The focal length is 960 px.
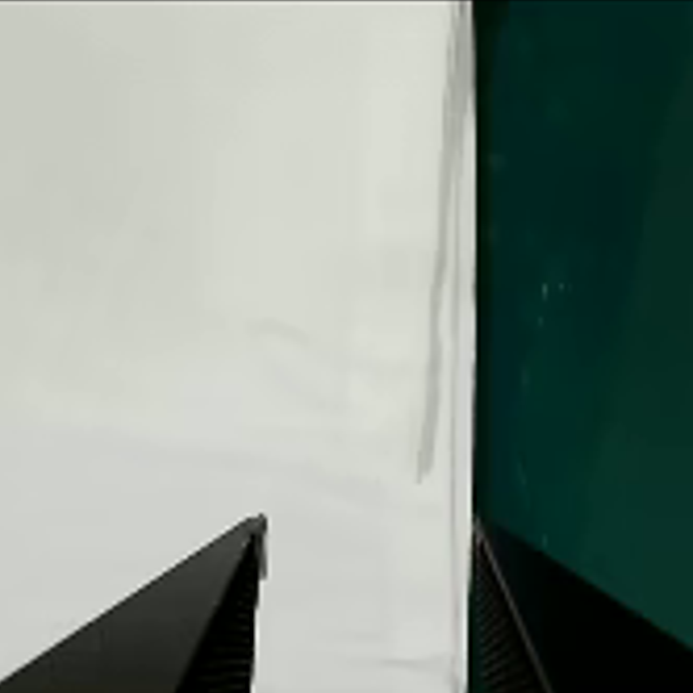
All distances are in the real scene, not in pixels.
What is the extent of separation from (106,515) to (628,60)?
20.4cm

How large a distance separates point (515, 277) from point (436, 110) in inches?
1.95

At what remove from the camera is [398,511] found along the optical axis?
0.984ft

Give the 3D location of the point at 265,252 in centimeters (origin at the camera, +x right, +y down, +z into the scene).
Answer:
(-2.3, -2.7, 27.6)

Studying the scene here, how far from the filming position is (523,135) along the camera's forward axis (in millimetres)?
252

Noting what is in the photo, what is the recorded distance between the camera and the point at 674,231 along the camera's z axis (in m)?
0.254

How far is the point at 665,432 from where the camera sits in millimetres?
271

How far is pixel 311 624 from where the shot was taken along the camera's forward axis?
12.44 inches

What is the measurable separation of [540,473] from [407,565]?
5.7cm

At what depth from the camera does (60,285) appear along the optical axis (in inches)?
11.17

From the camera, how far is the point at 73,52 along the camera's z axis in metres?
0.263

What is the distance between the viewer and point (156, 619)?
120 mm

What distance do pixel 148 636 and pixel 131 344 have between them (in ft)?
0.594

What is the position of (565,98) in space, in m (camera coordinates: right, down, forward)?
(0.055, -0.062, 0.247)

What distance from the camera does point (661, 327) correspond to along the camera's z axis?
0.262 m

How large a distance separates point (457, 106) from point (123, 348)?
0.394 feet

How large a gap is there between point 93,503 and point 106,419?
0.031 m

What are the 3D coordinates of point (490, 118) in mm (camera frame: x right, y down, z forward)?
(37, -59, 253)
